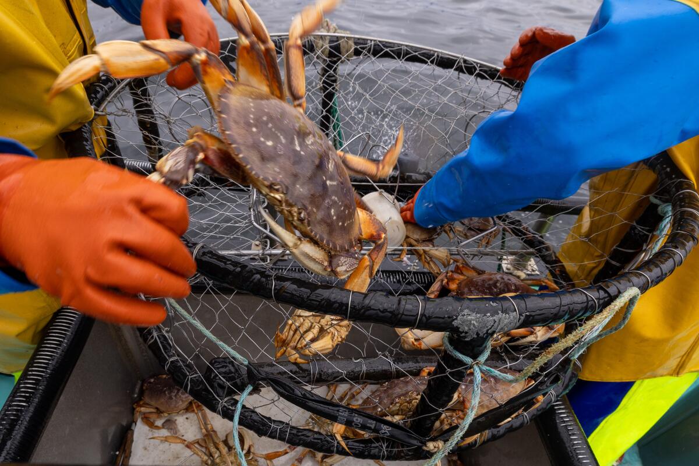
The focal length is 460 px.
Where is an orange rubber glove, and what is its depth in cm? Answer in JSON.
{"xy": [533, 50], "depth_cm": 72.2}
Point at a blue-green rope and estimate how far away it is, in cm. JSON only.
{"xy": [336, 125], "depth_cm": 97.6}
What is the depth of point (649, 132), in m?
0.415
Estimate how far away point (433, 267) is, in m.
0.781
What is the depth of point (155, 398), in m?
0.673
